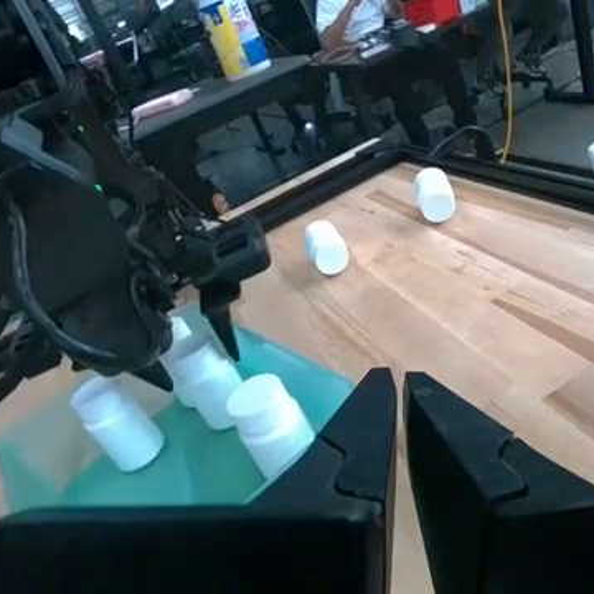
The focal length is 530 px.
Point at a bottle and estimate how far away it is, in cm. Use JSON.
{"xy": [276, 434], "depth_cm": 30.5}
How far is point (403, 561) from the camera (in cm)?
26.9
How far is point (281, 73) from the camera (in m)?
1.189
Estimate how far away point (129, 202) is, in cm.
31.4
